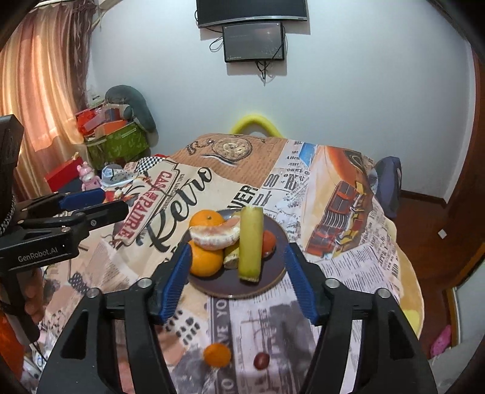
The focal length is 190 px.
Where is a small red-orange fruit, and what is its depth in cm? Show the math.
Location: (269, 241)
Edge pixels: (268, 255), (270, 231)
Size in the image = √((270 - 268)² + (255 - 231)²) = 24 px
Real size ≈ 4.0 cm
Depth = focal length × real size / size in the image = 190 × 4.0 / 24 = 31.7 cm
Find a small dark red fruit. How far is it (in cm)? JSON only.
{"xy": [261, 361], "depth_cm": 16.8}
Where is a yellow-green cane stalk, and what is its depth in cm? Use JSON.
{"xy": [251, 242], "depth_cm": 26.3}
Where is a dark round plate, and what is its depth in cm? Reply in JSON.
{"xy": [272, 272], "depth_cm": 27.7}
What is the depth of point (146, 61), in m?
1.109
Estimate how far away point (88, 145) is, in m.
1.200
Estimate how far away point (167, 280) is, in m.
0.075
